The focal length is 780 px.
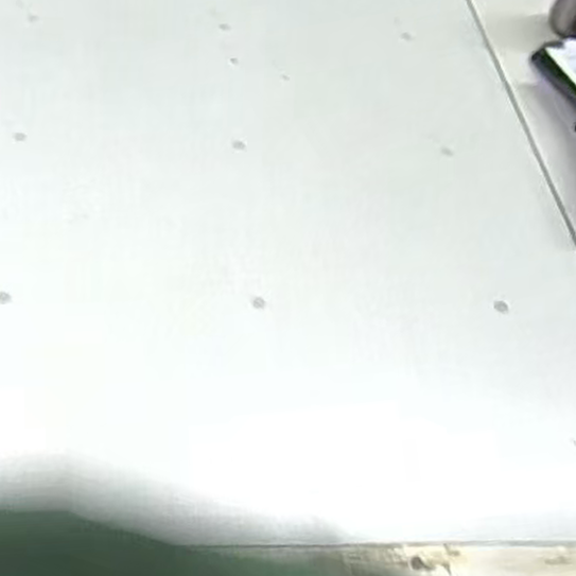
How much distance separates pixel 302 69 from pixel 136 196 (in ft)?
0.985

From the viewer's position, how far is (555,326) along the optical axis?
2.609 ft

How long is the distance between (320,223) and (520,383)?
251mm

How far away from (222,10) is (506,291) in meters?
0.525

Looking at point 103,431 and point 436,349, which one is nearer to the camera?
point 103,431

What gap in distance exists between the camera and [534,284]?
0.820m

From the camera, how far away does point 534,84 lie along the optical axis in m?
1.047

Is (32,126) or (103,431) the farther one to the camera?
(32,126)

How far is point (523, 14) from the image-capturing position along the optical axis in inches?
44.83

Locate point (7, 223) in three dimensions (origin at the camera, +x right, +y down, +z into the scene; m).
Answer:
(-0.281, -0.066, 0.756)

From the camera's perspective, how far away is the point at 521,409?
756mm

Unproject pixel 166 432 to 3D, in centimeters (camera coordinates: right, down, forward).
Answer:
(-10.9, 12.9, 68.2)

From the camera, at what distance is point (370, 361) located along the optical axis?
0.761 metres

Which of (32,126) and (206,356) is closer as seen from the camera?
(206,356)

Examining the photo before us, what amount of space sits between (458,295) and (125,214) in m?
0.342

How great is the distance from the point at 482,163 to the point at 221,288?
36.1 cm

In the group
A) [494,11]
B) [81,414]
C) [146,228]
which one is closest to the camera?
[81,414]

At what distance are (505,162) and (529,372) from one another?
28.2 cm

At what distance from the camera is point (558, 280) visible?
2.729 ft

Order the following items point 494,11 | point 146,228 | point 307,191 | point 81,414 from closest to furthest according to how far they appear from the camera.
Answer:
point 81,414
point 146,228
point 307,191
point 494,11

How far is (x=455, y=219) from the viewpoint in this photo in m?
0.871

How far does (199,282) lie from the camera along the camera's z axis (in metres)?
0.744

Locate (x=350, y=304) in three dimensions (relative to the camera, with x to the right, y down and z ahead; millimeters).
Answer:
(58, 18, 785)
